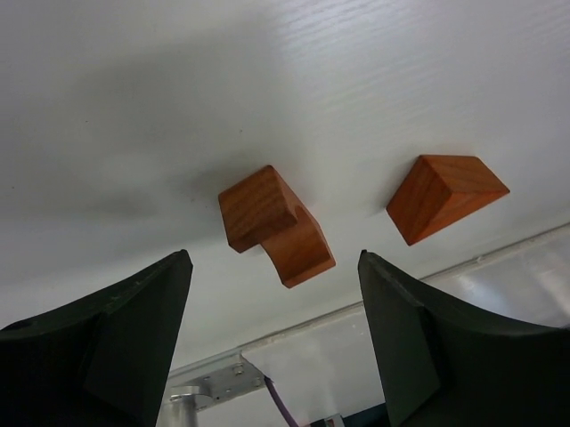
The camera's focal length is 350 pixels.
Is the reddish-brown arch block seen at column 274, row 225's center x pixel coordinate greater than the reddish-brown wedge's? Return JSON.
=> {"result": "no"}
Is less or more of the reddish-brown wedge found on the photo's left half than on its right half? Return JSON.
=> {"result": "less"}
